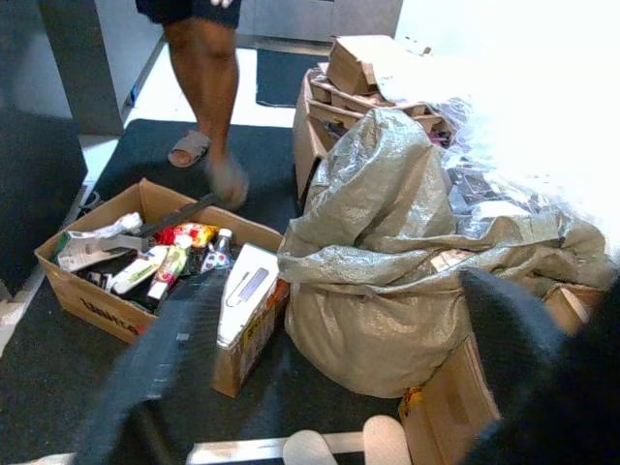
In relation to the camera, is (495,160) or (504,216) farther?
(495,160)

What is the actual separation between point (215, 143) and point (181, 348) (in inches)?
47.47

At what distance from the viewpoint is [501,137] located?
787mm

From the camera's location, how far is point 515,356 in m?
0.085

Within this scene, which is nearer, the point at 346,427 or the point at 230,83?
the point at 346,427

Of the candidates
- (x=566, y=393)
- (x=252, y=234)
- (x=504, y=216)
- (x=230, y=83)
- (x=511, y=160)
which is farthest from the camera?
(x=230, y=83)

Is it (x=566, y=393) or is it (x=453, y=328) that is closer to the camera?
(x=566, y=393)

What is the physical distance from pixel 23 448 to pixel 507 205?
3.128 ft

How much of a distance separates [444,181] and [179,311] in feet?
2.289

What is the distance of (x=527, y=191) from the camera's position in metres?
0.711

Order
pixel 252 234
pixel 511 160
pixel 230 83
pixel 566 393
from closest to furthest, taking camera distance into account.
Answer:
pixel 566 393, pixel 511 160, pixel 252 234, pixel 230 83

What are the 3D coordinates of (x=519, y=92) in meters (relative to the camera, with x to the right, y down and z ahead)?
(0.494, -0.318, 0.915)

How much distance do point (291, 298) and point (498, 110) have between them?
62.0 centimetres

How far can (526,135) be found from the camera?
2.552ft

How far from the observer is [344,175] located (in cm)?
71.7

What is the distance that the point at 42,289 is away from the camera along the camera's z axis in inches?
37.76

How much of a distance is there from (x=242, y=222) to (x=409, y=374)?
505 mm

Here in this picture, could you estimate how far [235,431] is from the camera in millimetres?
758

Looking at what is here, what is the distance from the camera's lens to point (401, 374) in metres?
0.717

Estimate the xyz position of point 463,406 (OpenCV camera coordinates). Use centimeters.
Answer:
(23.7, 27.5, 59.9)

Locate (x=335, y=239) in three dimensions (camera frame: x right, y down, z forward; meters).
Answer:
(0.047, 0.021, 0.700)

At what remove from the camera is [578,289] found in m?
0.609

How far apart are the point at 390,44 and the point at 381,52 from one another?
0.361ft
